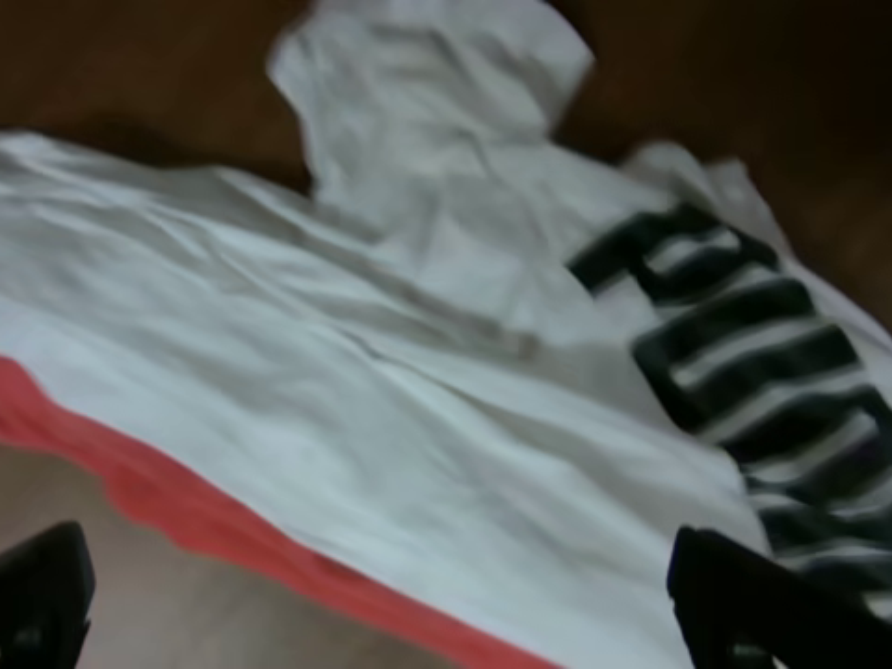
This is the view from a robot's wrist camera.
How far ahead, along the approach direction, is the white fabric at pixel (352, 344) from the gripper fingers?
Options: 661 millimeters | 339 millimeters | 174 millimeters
174 millimeters
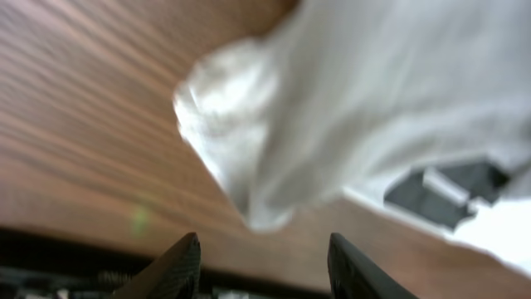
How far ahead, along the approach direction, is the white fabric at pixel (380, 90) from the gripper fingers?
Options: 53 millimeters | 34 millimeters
34 millimeters
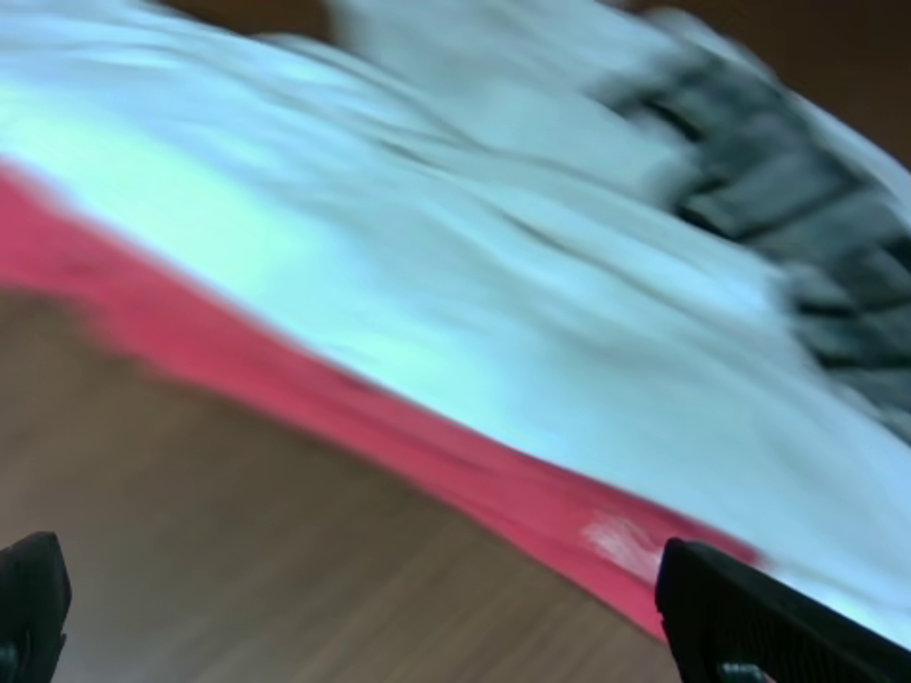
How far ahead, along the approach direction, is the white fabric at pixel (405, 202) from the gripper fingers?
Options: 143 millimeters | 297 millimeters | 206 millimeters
206 millimeters
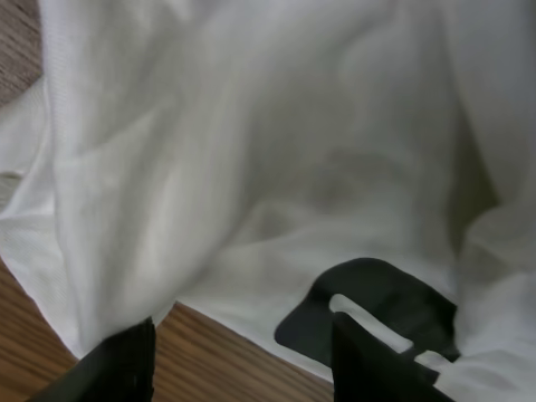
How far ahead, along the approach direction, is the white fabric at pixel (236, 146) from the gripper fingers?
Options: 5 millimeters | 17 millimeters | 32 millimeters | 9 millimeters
32 millimeters
